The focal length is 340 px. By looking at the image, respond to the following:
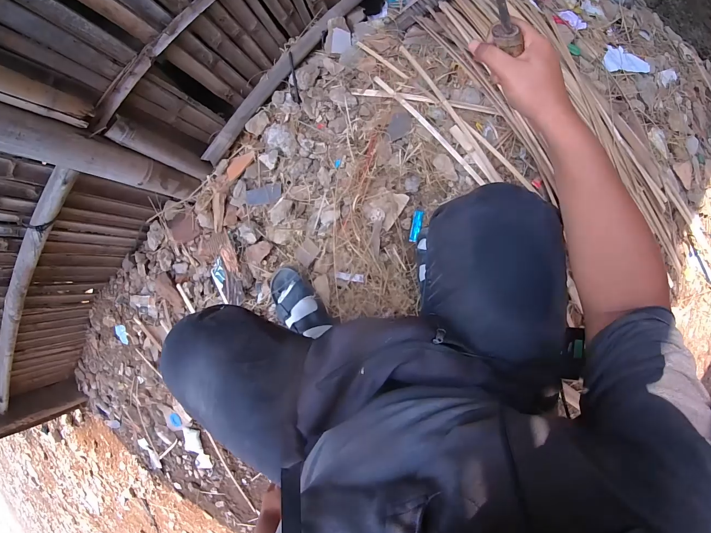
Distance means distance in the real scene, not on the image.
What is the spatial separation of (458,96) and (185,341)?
0.749 meters

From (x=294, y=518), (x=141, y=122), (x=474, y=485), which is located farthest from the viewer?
(x=141, y=122)

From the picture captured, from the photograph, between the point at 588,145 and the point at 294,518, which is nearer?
the point at 294,518

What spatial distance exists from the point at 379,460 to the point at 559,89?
0.396 meters

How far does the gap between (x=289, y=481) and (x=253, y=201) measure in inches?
25.46

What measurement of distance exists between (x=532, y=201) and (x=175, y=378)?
48.9cm

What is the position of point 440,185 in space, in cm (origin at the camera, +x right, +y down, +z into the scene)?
(19.3, -18.5, 73.7)

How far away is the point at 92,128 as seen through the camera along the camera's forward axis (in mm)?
432

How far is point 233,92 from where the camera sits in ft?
2.280

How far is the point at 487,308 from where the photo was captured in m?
0.351

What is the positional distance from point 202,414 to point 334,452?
0.183 metres

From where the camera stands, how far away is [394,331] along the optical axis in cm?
36.4

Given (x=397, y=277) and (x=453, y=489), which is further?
(x=397, y=277)

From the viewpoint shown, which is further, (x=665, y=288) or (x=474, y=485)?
(x=665, y=288)

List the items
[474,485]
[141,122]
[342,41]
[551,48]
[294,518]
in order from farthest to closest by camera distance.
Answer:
[342,41] > [141,122] > [551,48] > [294,518] > [474,485]

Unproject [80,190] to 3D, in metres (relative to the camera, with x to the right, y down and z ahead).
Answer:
(-0.633, -0.168, 0.563)

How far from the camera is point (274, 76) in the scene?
2.290 ft

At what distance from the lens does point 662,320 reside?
0.696ft

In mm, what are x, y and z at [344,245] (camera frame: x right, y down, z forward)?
(-23, -44, 722)

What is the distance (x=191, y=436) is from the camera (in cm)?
82.1

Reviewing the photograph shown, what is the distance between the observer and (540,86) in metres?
0.249

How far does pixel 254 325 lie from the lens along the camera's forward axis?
1.437 ft

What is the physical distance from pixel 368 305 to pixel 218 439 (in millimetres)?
426
